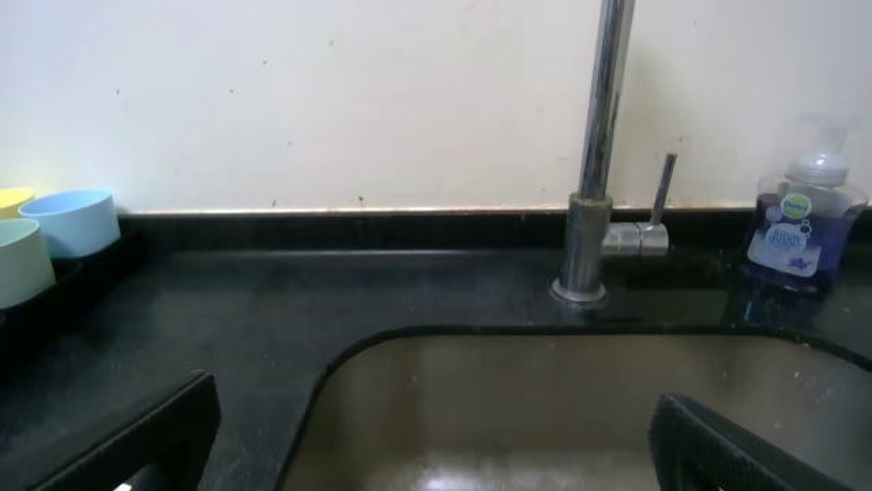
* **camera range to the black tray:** 38.4 cm
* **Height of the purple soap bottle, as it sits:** 14.0 cm
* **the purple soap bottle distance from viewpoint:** 44.3 cm
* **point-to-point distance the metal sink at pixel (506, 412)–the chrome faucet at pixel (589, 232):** 17.9 cm
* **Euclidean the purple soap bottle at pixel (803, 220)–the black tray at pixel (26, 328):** 73.1 cm
